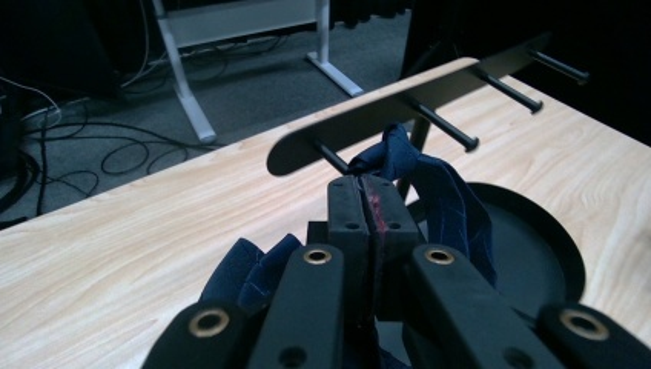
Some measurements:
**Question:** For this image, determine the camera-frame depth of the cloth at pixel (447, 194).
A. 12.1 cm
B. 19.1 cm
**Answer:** A

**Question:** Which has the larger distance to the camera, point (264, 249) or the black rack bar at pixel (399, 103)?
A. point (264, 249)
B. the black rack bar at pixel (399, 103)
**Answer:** A

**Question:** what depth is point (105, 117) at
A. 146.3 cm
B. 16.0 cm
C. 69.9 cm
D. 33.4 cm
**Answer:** A

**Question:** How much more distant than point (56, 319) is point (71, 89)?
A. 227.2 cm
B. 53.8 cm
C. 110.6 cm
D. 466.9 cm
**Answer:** C

